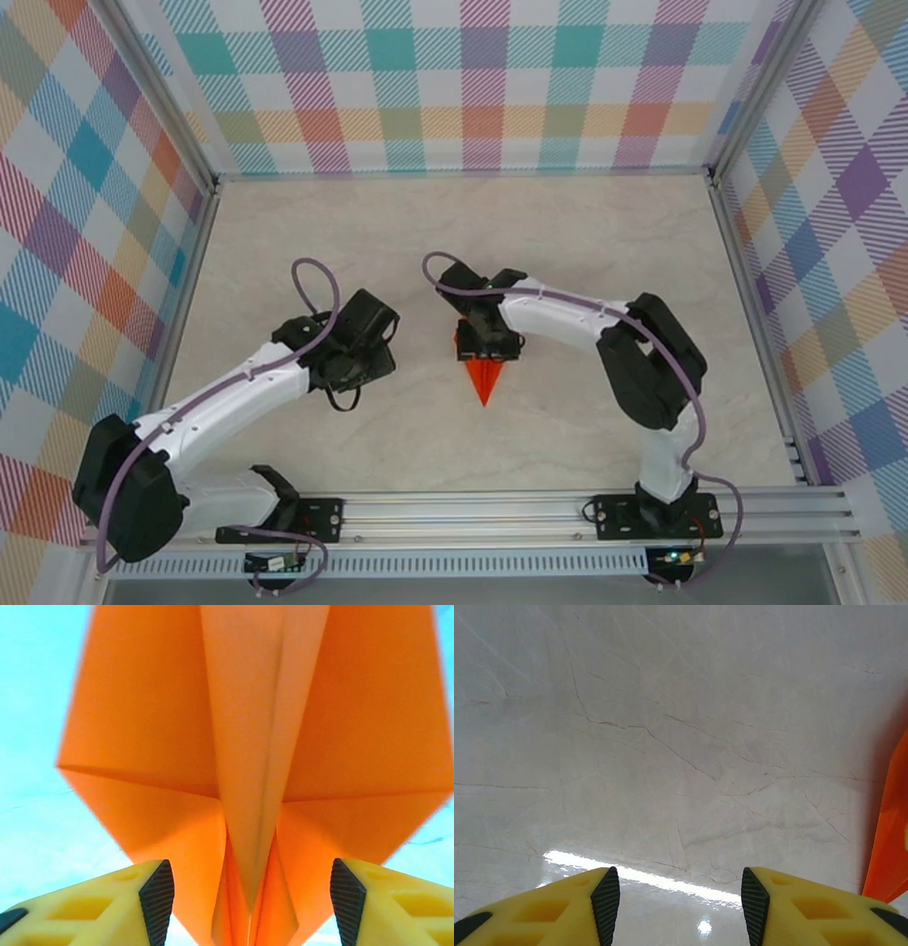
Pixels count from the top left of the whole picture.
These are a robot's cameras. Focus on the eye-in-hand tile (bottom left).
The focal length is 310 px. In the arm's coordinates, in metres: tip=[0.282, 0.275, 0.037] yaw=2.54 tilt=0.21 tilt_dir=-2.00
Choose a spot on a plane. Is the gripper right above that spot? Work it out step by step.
Plane: at (258, 727)
Spot straight below the gripper: (251, 870)
Offset right in the image ≈ 0.003 m
Offset up in the image ≈ 0.043 m
Image right, in the arm's axes = (cos(yaw), sin(yaw)) = (cos(2.54), sin(2.54)) = (-0.824, 0.566)
Image up, in the arm's axes = (-sin(yaw), cos(yaw)) = (-0.566, -0.824)
Move = offset right × image right + offset up × image up = 0.003 × (-0.824, 0.566) + 0.043 × (-0.566, -0.824) = (-0.027, -0.034) m
Goal = tip + move = (0.282, 0.275) + (-0.027, -0.034) = (0.255, 0.241) m
Length of the move = √((-0.027)² + (-0.034)²) = 0.043 m
Lined up (within 0.02 m)? 0.043 ≥ 0.02, so no
